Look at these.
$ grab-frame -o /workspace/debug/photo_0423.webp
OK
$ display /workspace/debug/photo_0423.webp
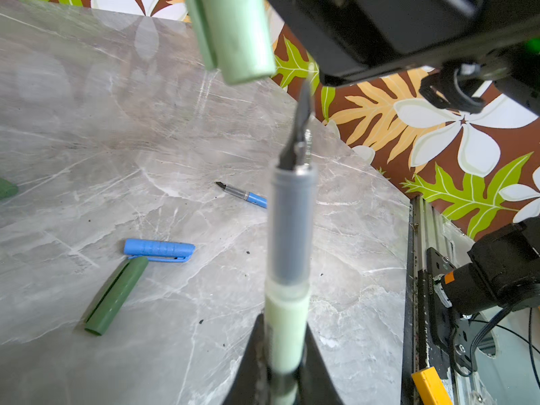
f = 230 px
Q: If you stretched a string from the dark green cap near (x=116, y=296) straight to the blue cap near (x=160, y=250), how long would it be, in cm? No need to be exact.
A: 5 cm
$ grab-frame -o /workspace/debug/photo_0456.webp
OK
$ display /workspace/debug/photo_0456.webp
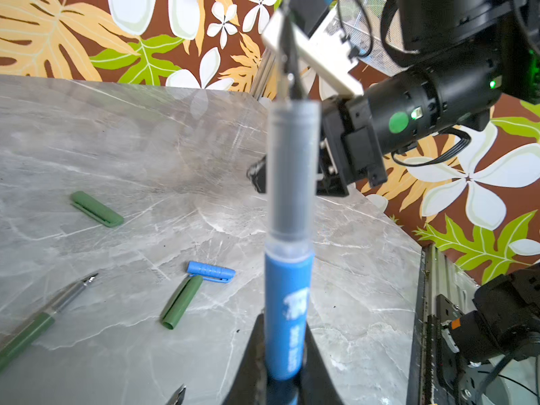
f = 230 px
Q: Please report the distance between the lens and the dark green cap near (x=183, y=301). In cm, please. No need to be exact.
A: 25 cm
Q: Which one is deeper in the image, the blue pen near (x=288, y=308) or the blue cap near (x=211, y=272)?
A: The blue cap
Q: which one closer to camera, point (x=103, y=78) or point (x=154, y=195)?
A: Point (x=154, y=195)
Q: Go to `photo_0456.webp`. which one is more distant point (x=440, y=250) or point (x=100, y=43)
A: Point (x=440, y=250)
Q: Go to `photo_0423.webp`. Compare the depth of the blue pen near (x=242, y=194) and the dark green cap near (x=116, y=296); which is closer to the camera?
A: The dark green cap
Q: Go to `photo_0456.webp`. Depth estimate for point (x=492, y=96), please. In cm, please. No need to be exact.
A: 17 cm
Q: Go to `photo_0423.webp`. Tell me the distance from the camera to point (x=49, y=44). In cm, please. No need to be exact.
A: 32 cm
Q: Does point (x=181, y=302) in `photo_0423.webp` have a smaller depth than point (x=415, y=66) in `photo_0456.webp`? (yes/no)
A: No
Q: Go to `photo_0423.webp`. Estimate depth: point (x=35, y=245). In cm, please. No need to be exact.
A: 18 cm
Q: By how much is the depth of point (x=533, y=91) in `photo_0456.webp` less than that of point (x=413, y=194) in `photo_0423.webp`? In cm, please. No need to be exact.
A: 46 cm
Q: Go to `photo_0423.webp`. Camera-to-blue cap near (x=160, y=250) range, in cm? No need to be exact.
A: 21 cm
